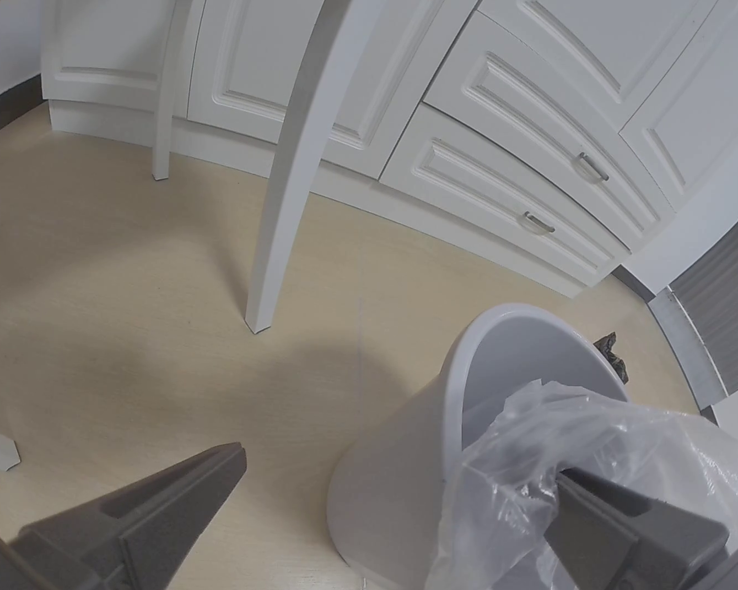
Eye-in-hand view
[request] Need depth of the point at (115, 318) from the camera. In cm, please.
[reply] 27.4 cm or so.
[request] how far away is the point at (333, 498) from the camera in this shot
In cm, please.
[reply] The depth is 23.5 cm.
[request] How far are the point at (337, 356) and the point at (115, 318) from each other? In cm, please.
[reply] I'd say 28.9 cm.
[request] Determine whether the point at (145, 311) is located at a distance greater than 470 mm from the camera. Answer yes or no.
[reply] no
